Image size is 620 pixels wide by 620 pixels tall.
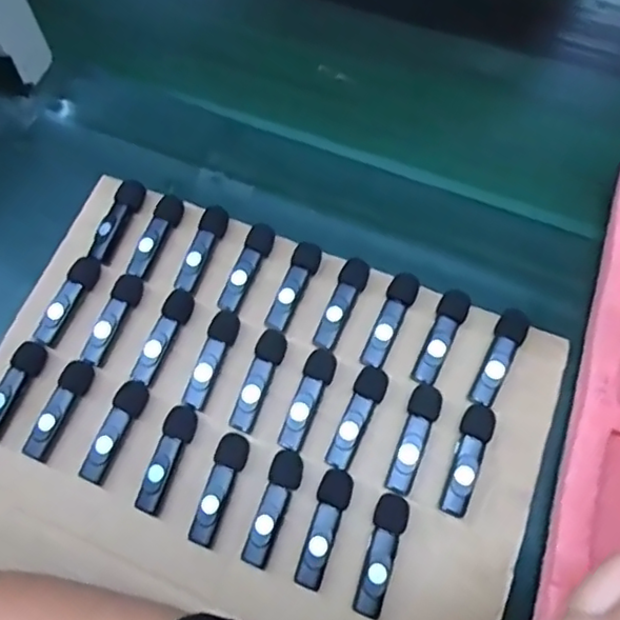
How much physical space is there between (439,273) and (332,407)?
131 mm

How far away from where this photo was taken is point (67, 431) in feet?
1.33

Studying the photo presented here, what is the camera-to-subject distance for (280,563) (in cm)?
38.5

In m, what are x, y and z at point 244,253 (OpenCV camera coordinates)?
(-0.045, -0.039, 0.435)

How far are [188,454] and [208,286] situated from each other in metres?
0.11

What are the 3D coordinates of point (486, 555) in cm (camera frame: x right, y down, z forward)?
(10.1, 14.1, 38.2)

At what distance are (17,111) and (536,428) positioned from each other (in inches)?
17.78

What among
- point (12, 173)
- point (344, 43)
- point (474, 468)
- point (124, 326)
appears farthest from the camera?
point (344, 43)

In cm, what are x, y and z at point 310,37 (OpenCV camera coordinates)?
(0.0, -24.0, 54.9)

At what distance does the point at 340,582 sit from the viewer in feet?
1.25

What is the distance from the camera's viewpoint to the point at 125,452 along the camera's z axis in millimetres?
400

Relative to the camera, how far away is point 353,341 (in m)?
0.42

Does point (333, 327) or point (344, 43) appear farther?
point (344, 43)

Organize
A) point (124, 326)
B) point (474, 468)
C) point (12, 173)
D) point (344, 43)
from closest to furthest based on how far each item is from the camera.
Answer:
point (474, 468), point (124, 326), point (12, 173), point (344, 43)

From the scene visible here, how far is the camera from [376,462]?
0.40 meters

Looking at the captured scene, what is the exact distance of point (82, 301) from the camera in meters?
0.43

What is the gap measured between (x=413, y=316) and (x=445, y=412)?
0.06m

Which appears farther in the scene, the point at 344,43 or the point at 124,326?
the point at 344,43

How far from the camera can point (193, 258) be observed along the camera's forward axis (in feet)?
1.41

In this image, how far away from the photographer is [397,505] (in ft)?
1.25

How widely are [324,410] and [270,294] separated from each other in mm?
85

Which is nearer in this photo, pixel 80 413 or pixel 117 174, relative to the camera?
pixel 80 413

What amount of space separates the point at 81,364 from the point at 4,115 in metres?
0.23
